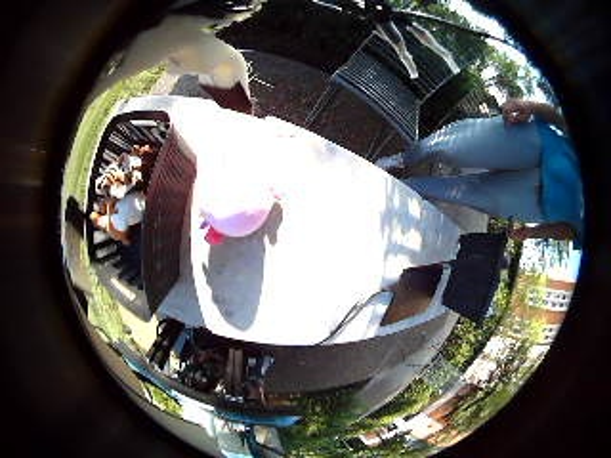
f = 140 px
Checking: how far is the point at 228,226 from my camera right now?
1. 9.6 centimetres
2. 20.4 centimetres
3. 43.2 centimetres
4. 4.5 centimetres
2
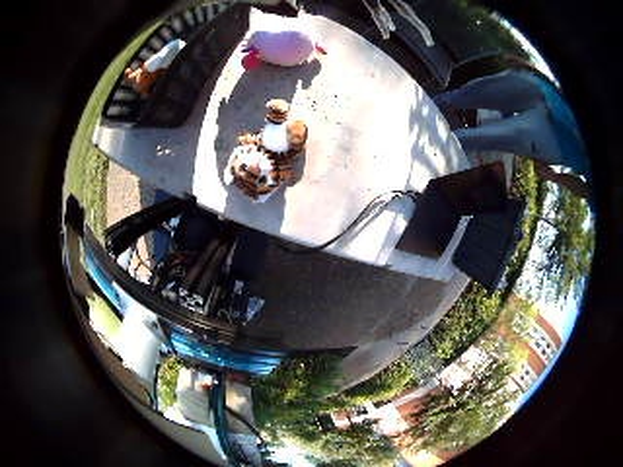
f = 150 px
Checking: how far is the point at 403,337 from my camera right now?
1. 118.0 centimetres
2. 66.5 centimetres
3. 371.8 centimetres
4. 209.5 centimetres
4
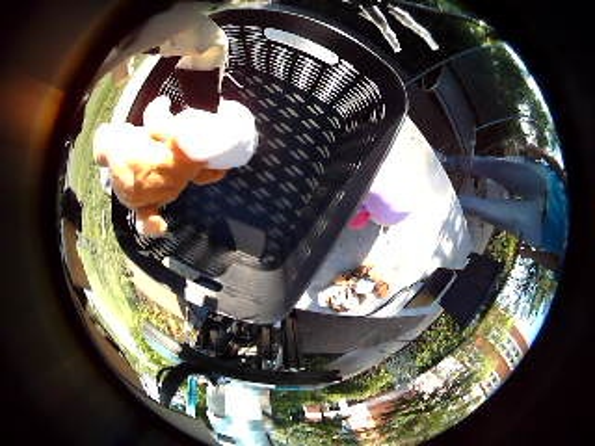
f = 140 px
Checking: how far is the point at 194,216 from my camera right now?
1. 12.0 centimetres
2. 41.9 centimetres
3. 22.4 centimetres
3
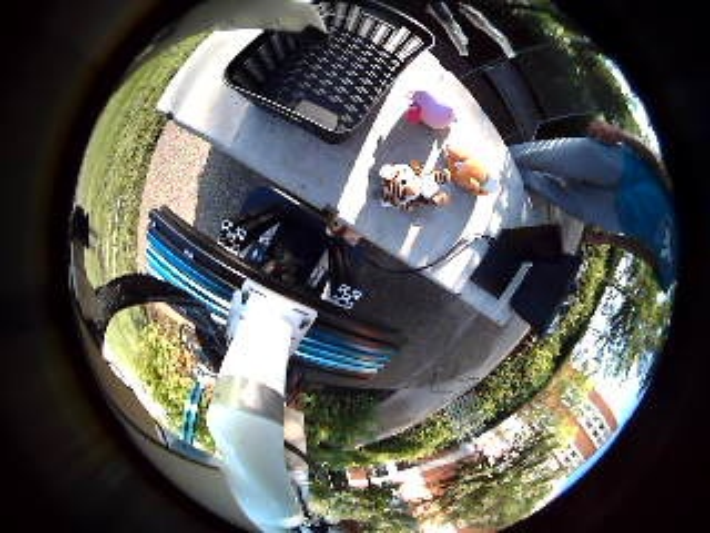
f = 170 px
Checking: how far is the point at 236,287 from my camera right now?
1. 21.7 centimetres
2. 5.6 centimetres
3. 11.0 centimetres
1
